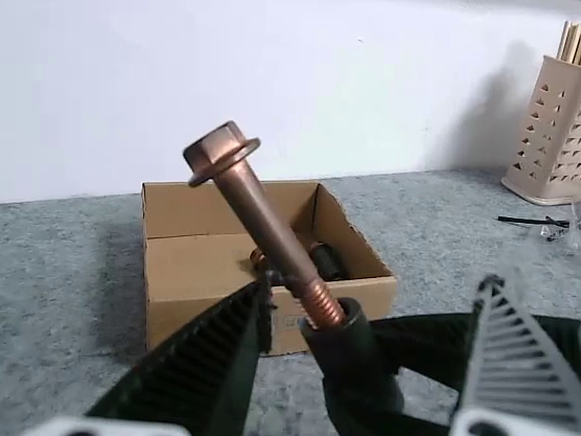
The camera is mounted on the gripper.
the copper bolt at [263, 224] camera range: 0.120 m.
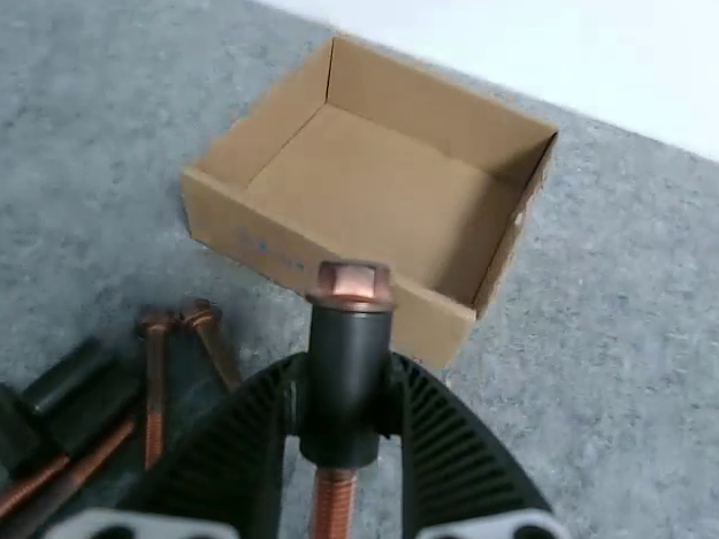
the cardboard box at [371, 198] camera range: 0.313 m.
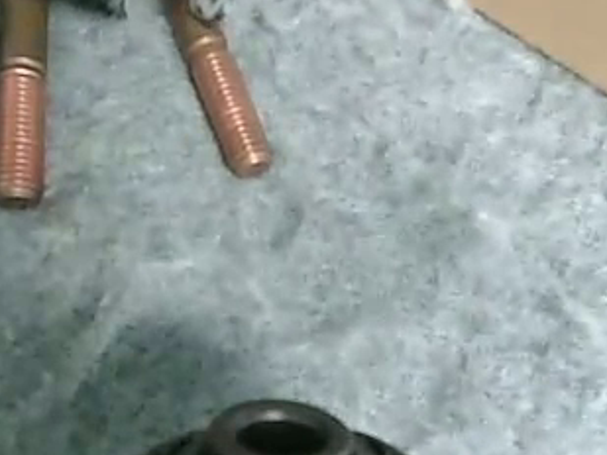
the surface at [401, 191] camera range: 0.191 m.
